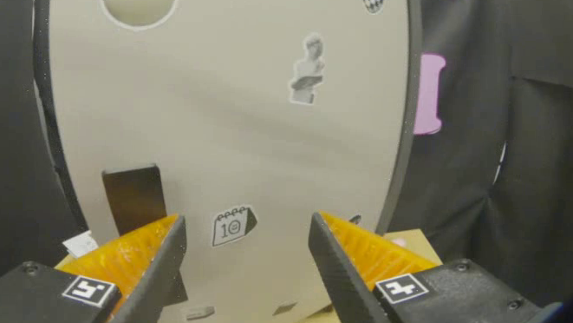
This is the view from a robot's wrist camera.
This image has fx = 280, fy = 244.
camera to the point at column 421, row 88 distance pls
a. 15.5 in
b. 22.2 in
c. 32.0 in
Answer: c.
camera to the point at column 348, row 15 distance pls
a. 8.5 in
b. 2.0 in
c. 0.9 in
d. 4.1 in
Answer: a.
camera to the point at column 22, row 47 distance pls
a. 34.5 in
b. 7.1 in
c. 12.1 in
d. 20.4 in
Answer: d.
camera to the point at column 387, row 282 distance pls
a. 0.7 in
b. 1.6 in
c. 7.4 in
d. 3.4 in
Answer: d.
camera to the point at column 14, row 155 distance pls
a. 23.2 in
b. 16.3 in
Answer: a.
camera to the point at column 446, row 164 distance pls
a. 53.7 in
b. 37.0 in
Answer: b.
